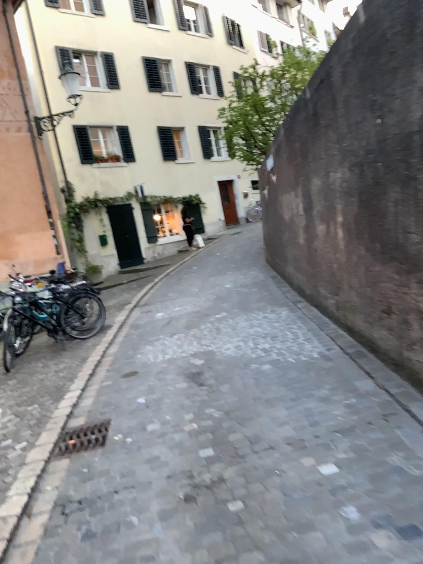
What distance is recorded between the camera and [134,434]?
339 cm

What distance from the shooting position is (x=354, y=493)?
7.30ft

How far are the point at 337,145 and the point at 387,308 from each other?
173 cm

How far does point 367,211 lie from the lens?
3.75 meters

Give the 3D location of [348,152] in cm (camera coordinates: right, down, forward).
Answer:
(120, -108, 409)

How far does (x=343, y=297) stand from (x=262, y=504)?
2734 mm

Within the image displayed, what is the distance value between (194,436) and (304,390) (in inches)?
36.3

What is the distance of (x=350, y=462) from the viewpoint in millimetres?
2475

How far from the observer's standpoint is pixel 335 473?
7.90ft

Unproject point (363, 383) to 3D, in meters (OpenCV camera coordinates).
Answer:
(1.11, 0.78, 3.40)

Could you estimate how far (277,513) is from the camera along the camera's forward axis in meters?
2.21

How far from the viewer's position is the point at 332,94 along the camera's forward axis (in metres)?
4.44

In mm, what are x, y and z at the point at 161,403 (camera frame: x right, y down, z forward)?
(-408, 1047, 3850)

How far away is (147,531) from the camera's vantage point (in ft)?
7.55

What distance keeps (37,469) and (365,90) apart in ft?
11.7

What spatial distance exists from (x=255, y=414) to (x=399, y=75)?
94.9 inches

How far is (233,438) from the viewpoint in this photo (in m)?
3.02

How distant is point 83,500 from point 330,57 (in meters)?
4.22

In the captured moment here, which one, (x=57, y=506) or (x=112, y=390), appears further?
(x=112, y=390)
